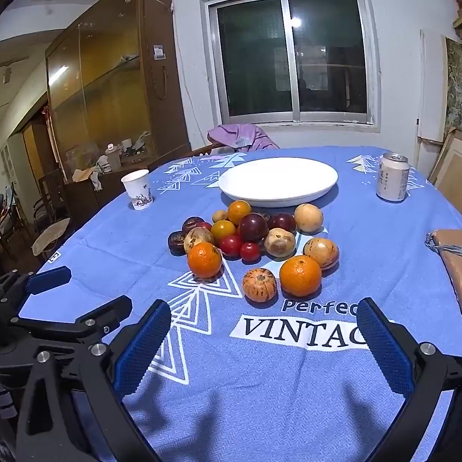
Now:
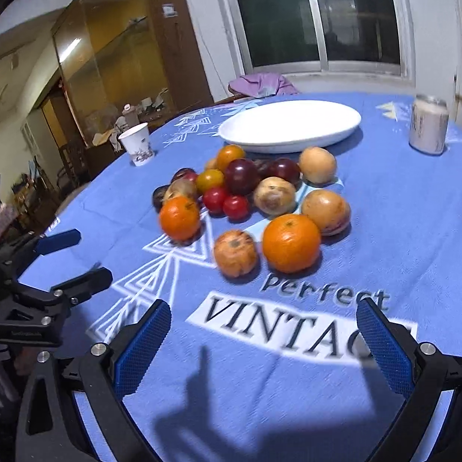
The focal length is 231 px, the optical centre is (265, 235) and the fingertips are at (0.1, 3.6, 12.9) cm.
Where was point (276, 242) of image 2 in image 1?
[292, 275]
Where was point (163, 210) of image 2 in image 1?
[191, 253]
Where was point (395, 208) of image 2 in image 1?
[369, 246]
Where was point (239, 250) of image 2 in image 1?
[265, 282]
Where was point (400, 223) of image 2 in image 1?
[374, 256]
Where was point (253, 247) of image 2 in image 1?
[274, 280]
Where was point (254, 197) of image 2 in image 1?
[265, 244]
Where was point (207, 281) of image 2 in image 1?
[236, 308]
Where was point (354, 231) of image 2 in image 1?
[341, 266]
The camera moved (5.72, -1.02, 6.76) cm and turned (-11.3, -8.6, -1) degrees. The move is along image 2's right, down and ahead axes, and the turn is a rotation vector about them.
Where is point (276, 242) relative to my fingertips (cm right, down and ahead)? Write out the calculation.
Match in image 1: (292, 275)
Lens distortion: small
Without the rotation = (292, 275) rotated by (11.3, 8.6, 1) degrees = (327, 230)
Disparity in x = 327 − 276 = 51 px
Pixels from centre = 327 − 265 = 62 px
Depth = (focal length × move right − pixels from centre × move ahead) ÷ disparity = (231 × 5.72 − 62 × 6.76) ÷ 51 = (1321.32 − 419.12) ÷ 51 = 902.2 ÷ 51 = 17.7 cm
Right of the camera = (x − centre x) × depth ÷ focal length = (276 − 265) × 17.7 ÷ 231 = 0.8 cm
Down from the camera = (y − centre y) × depth ÷ focal length = (242 − 235) × 17.7 ÷ 231 = 0.5 cm
Offset = (right, down, depth) − fingertips = (0.8, 0.5, 17.7) − (0.1, 3.6, 12.9) = (0.7, -3.1, 4.8) cm
Would closing now pinch that exact spot? no
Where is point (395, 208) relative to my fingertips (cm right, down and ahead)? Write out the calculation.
Match in image 1: (369, 246)
Lens distortion: too large to triangulate
Depth by eye ≈ 21.5 cm
Right of the camera ≈ 13.8 cm
Down from the camera ≈ -3.0 cm
Offset = (right, down, depth) − fingertips = (13.8, -3.0, 21.5) − (0.1, 3.6, 12.9) = (13.7, -6.6, 8.6) cm
Would closing now pinch that exact spot? no
